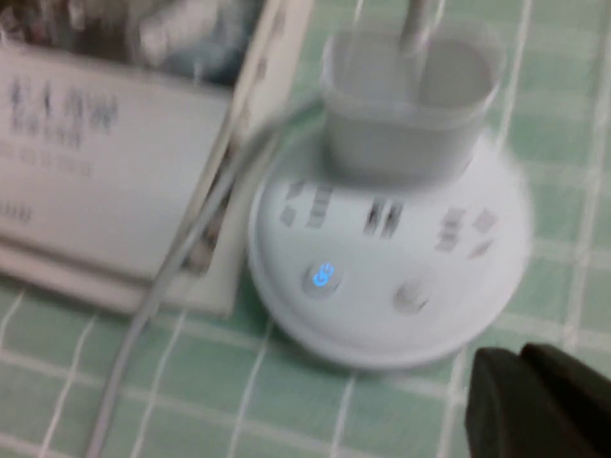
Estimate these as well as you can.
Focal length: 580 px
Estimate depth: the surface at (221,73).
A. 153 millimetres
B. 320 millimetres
B
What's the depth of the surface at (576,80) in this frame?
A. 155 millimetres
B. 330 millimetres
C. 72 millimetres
B
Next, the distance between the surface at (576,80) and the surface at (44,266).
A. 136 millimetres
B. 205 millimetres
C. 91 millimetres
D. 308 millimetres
D
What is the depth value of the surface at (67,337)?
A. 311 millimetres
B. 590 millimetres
A
